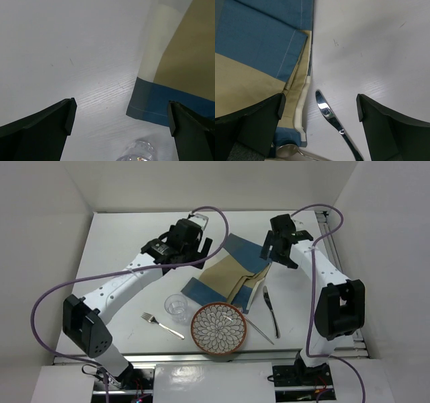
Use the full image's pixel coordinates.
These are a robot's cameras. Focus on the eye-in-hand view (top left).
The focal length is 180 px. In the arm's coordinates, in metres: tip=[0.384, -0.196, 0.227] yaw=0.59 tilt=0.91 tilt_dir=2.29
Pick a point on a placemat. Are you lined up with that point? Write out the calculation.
Placemat: pixel (210, 55)
Spot straight below the gripper: (140, 94)
Error right in the image ≈ 0.116 m
Error up in the image ≈ 0.067 m
Image right, in the arm's axes = (cos(yaw), sin(yaw)) = (cos(0.59), sin(0.59)) = (0.831, 0.556)
Image up, in the arm's axes = (-sin(yaw), cos(yaw)) = (-0.556, 0.831)
Move = error right × image right + error up × image up = 0.116 × (0.831, 0.556) + 0.067 × (-0.556, 0.831) = (0.059, 0.120) m
Target = tip + move = (0.384, -0.196) + (0.059, 0.120) = (0.443, -0.076) m
Length of the move = √(0.059² + 0.120²) = 0.134 m
Lined up (within 0.02 m)? 0.134 ≥ 0.02, so no
